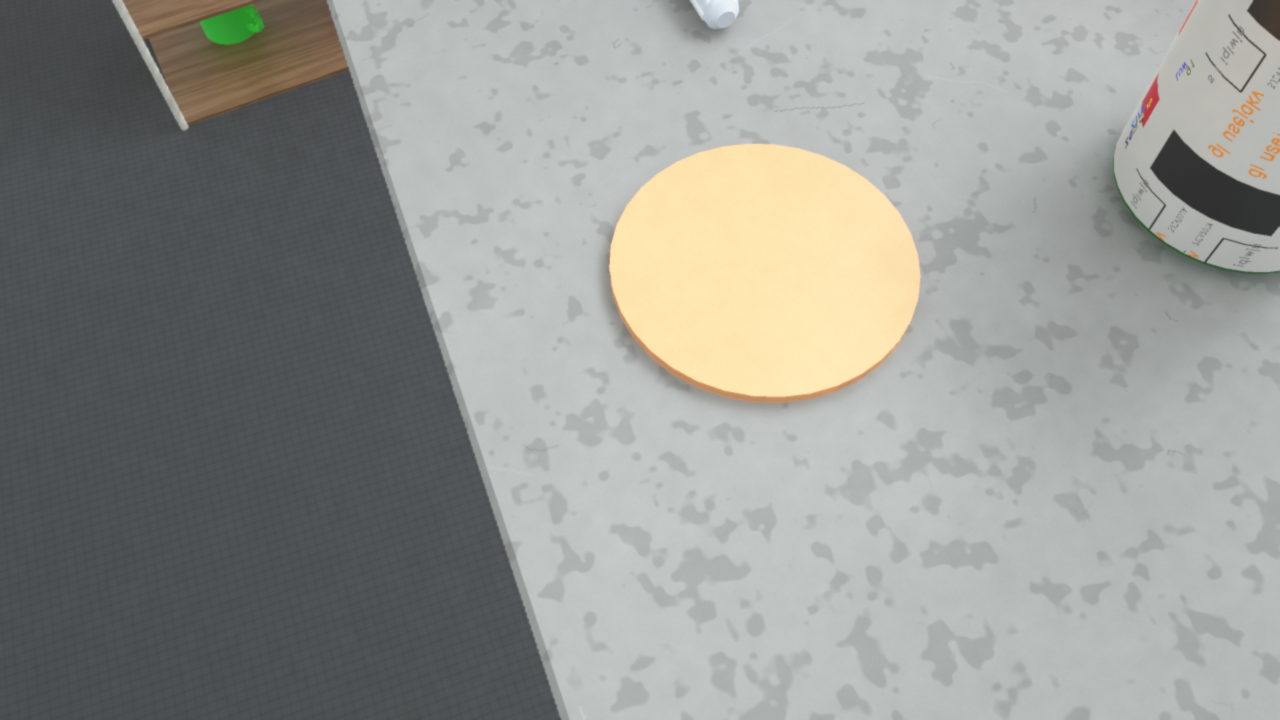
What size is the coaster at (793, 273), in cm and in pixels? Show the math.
True size: about 9.8 cm
Edges: (610, 273), (919, 273)
Apparent size = 919 - 610 = 309 px
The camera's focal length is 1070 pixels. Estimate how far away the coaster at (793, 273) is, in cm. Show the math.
Depth = focal length * true size / apparent size = 1070 * 9.8 / 309 = 33.9 cm
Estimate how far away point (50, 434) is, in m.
1.323
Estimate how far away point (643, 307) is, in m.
0.330
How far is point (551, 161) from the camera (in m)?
0.366
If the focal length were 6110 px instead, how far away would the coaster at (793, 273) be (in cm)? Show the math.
Depth = focal length * true size / apparent size = 6110 * 9.8 / 309 = 193.8 cm
